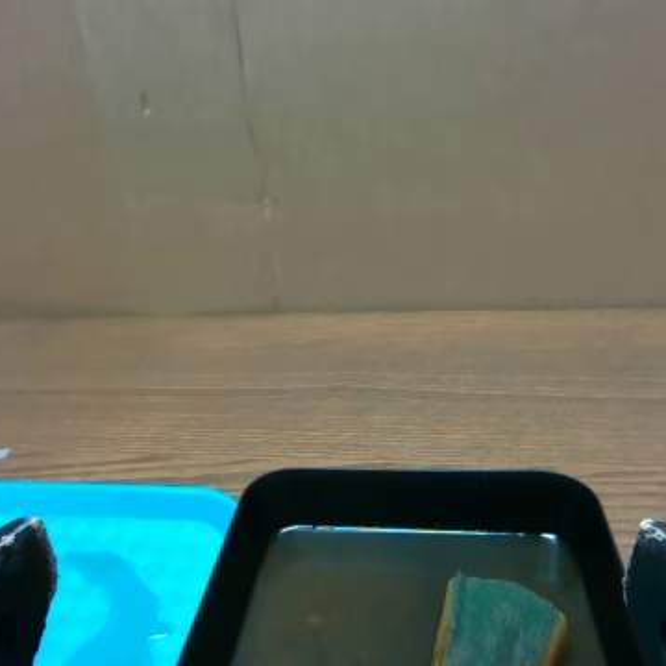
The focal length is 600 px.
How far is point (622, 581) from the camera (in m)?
0.261
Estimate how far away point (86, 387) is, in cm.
54.3
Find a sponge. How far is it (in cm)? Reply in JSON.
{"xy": [504, 628], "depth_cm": 24.9}
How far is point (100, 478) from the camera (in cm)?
42.0
